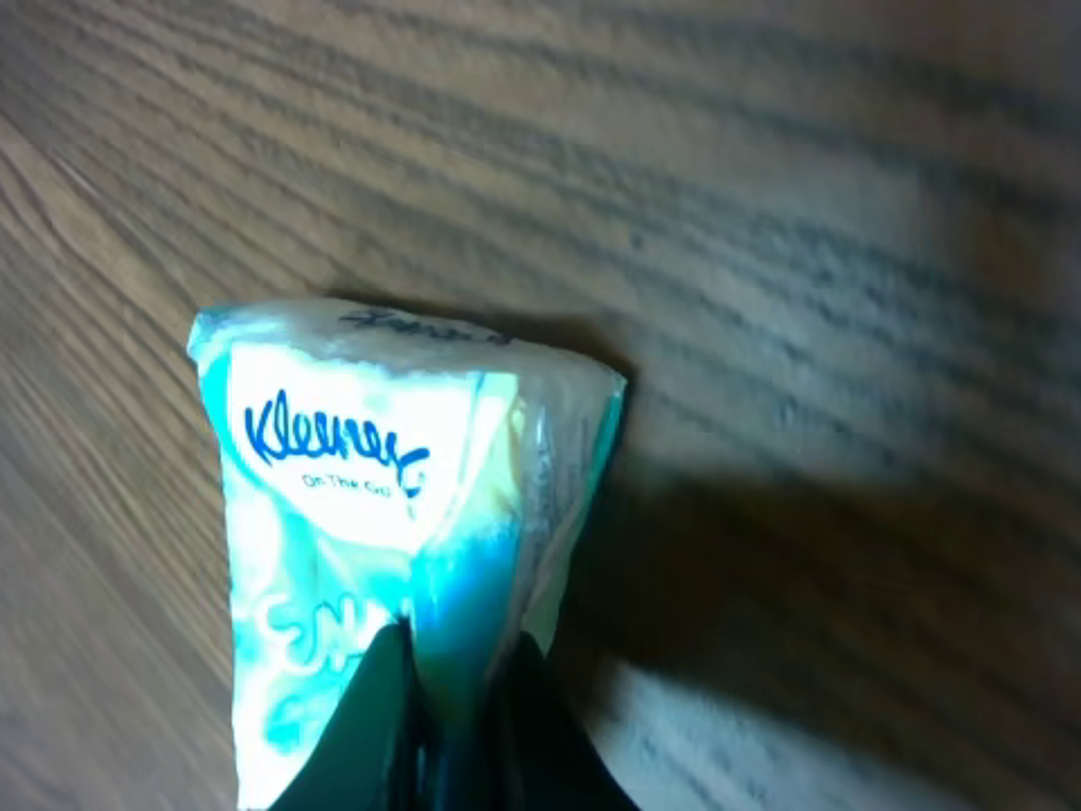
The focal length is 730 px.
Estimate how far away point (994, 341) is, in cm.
7.0
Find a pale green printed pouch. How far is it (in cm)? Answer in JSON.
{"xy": [417, 429], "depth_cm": 7.7}
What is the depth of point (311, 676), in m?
0.097
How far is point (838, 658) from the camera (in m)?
0.084
